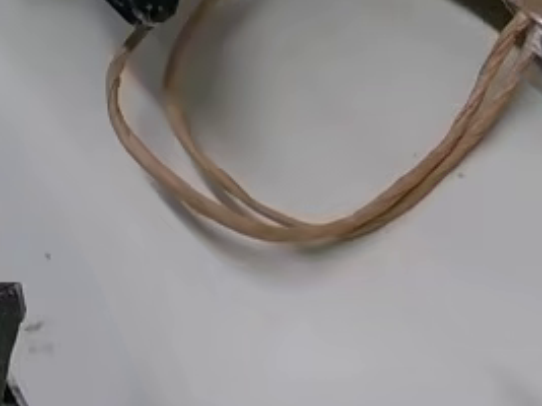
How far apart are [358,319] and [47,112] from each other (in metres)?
0.10

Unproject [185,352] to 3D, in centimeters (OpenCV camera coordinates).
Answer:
(-1.9, 3.4, 18.1)

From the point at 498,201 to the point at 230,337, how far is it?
7.1cm

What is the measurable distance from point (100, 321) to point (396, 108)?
92 mm

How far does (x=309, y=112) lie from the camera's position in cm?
20.9

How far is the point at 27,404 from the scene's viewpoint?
178 mm

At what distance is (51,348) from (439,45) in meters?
0.13

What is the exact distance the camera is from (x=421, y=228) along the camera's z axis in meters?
0.19

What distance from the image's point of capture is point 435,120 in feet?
0.68

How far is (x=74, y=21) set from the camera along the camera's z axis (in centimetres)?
23.0

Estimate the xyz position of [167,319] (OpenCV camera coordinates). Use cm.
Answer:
(-2.4, 2.7, 18.5)

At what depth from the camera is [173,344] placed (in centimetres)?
18.2

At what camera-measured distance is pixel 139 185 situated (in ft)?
0.67

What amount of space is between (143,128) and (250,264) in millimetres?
50

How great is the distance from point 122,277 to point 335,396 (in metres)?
0.06

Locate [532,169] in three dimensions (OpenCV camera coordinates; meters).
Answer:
(0.063, -0.008, 0.199)

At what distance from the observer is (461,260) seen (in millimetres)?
188

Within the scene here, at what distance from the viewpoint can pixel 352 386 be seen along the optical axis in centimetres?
17.5
